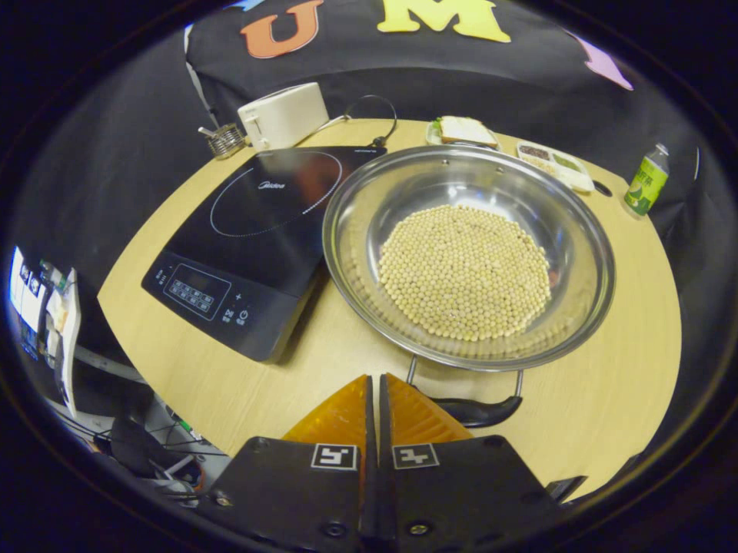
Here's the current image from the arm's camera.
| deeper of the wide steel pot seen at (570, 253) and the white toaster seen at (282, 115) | The white toaster |
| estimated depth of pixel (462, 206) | 286 mm |
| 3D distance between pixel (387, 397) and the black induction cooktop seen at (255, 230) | 237 mm |
